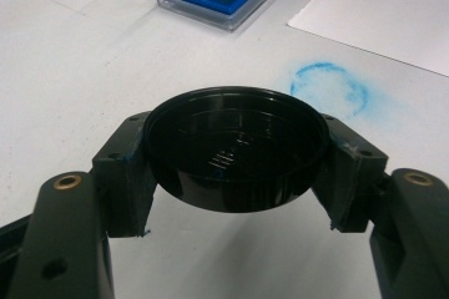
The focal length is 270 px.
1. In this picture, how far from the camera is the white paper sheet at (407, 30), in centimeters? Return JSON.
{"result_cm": 18.4}
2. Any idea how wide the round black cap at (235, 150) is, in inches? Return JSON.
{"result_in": 2.2}
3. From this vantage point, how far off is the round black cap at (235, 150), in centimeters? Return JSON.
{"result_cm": 10.3}
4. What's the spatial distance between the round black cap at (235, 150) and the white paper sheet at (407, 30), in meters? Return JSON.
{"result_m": 0.170}
